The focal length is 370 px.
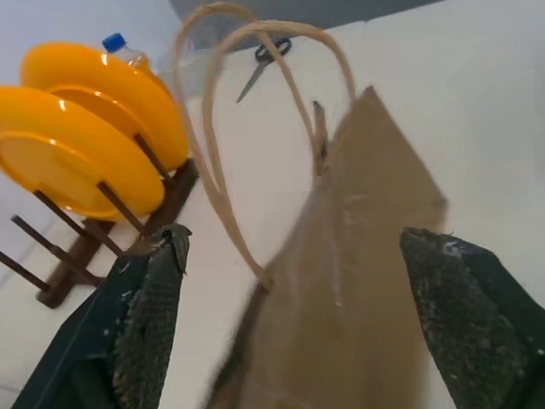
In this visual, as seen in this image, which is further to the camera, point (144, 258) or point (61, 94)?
point (61, 94)

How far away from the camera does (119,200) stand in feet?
1.185

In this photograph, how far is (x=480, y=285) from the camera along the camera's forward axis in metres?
0.069

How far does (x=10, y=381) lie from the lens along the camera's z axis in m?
0.322

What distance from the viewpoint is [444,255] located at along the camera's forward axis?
8.1 cm

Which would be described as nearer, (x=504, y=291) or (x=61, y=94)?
(x=504, y=291)

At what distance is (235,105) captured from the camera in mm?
518

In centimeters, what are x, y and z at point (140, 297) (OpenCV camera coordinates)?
(-2.4, 1.7, 6.7)

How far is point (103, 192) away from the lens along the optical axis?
34.7 centimetres

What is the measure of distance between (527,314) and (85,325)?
0.076 metres

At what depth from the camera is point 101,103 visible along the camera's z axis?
358mm

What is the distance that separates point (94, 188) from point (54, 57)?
0.126 metres

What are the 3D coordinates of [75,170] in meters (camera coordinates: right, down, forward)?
(-0.185, -0.032, 0.341)

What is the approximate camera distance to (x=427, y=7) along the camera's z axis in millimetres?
512

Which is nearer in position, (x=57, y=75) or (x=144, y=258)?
(x=144, y=258)

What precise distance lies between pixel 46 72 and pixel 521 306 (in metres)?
0.404

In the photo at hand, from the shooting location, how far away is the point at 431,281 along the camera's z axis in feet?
0.281

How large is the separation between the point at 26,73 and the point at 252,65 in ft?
1.079

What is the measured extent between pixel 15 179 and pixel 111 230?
11.1 centimetres

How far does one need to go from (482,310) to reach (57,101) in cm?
33.0

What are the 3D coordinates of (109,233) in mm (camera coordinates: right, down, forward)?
(-190, 34, 424)
